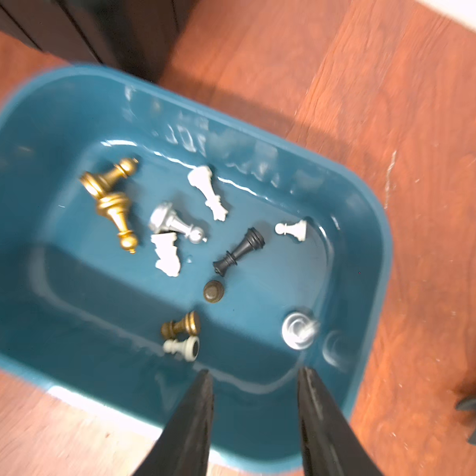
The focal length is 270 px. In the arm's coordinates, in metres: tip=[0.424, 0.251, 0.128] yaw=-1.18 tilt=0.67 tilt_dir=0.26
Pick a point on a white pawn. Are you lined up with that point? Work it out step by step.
White pawn: pixel (185, 348)
Going straight down, the gripper lands at: (247, 335)
Gap right in the picture ≈ -0.045 m
Gap up in the picture ≈ -0.007 m
Picture right, in the arm's axes = (cos(yaw), sin(yaw)) = (cos(-1.18), sin(-1.18)) = (0.381, -0.925)
Picture up, in the arm's axes = (-sin(yaw), cos(yaw)) = (0.925, 0.381)
Move = gap right · picture right + gap up · picture up = -0.045 · (0.381, -0.925) + (-0.007) · (0.925, 0.381) = (-0.024, 0.039) m
Target = tip + move = (0.424, 0.251) + (-0.024, 0.039) = (0.400, 0.290) m
Length of the move = √((-0.024)² + 0.039²) = 0.046 m
Lined up (within 0.02 m)? 0.046 ≥ 0.02, so no
